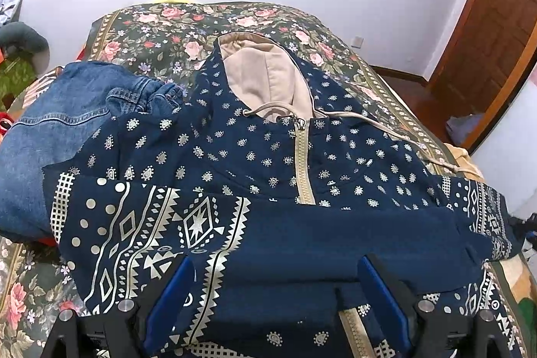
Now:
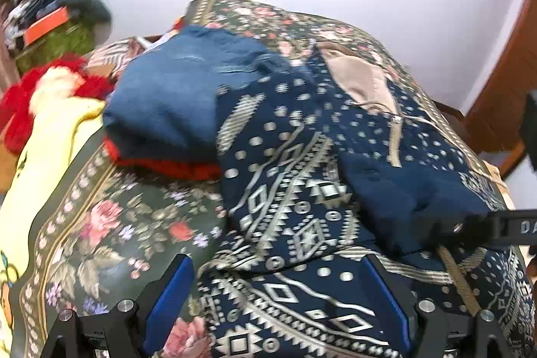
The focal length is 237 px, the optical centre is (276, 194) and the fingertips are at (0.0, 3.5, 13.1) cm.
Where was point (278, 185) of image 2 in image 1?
[117, 269]
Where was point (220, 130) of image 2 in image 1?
[51, 221]
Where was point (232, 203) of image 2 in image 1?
[85, 291]
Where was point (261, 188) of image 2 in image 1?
[105, 273]
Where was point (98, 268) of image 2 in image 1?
[21, 349]
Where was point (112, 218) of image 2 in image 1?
[21, 302]
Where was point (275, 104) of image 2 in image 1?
[103, 169]
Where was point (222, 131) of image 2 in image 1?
[52, 222]
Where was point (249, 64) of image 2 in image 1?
[104, 104]
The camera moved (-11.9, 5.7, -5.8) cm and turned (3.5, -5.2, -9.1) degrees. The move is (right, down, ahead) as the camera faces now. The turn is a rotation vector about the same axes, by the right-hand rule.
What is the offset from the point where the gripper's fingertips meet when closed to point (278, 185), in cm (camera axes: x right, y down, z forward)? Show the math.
Same point in image 1: (117, 269)
Lens distortion: too large to triangulate
Depth: about 21.3 cm
Right of the camera = (x - centre x) * depth / focal length = (278 - 276) * 21.3 / 237 = 0.2 cm
Down from the camera = (y - centre y) * depth / focal length = (185 - 194) * 21.3 / 237 = -0.8 cm
From the fingertips = (right, down, depth) - fingertips = (0.2, -0.8, 21.3) - (0.0, 3.5, 13.1) = (0.2, -4.3, 8.2) cm
Would closing now pinch that exact spot? no
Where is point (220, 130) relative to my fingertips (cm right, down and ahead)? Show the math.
Same point in image 1: (51, 221)
Lens distortion: too large to triangulate
Depth: about 19.5 cm
Right of the camera: about -4.8 cm
Down from the camera: about -5.5 cm
From the fingertips = (right, down, depth) - fingertips = (-4.8, -5.5, 19.5) - (0.0, 3.5, 13.1) = (-4.8, -9.0, 6.4) cm
Would closing now pinch that exact spot? no
